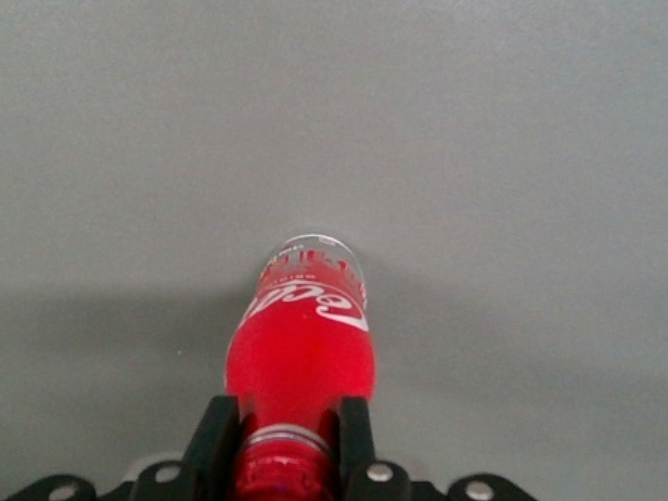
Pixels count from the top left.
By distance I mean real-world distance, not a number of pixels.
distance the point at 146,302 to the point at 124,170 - 2.8 inches.
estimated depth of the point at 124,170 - 11.3 inches.
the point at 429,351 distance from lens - 12.4 inches.
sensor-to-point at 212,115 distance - 11.1 inches.
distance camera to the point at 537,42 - 10.7 inches.
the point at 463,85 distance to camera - 10.9 inches.
